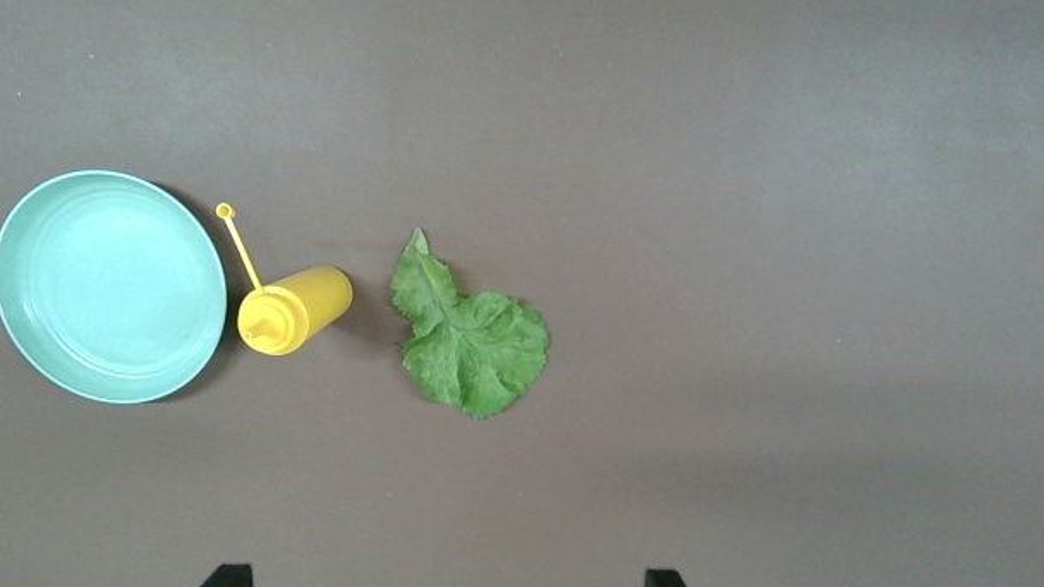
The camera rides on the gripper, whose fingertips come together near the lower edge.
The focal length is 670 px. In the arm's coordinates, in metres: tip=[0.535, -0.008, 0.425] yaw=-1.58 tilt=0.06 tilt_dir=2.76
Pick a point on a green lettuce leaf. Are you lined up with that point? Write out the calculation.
Green lettuce leaf: at (478, 349)
Spot straight below the gripper: (493, 328)
Offset right in the picture ≈ -0.013 m
Offset up in the picture ≈ -0.018 m
Picture right, in the arm's axes = (cos(yaw), sin(yaw)) = (cos(-1.58), sin(-1.58)) = (-0.009, -1.000)
Picture up, in the arm's axes = (-sin(yaw), cos(yaw)) = (1.000, -0.009)
Move = offset right × picture right + offset up × picture up = -0.013 × (-0.009, -1.000) + (-0.018) × (1.000, -0.009) = (-0.018, 0.013) m
New position = tip + move = (0.535, -0.008) + (-0.018, 0.013) = (0.517, 0.005) m
Distance to move = √((-0.018)² + 0.013²) = 0.022 m
Lined up (within 0.02 m)? 0.022 ≥ 0.02, so no
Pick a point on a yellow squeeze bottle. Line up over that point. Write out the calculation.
Yellow squeeze bottle: at (282, 313)
Spot straight below the gripper: (493, 328)
Offset right in the picture ≈ -0.132 m
Offset up in the picture ≈ 0.033 m
Picture right, in the arm's axes = (cos(yaw), sin(yaw)) = (cos(-1.58), sin(-1.58)) = (-0.009, -1.000)
Picture up, in the arm's axes = (-sin(yaw), cos(yaw)) = (1.000, -0.009)
Move = offset right × picture right + offset up × picture up = -0.132 × (-0.009, -1.000) + 0.033 × (1.000, -0.009) = (0.034, 0.132) m
New position = tip + move = (0.535, -0.008) + (0.034, 0.132) = (0.569, 0.124) m
Distance to move = √(0.034² + 0.132²) = 0.136 m
Lined up before moving (within 0.02 m)? 0.136 ≥ 0.02, so no
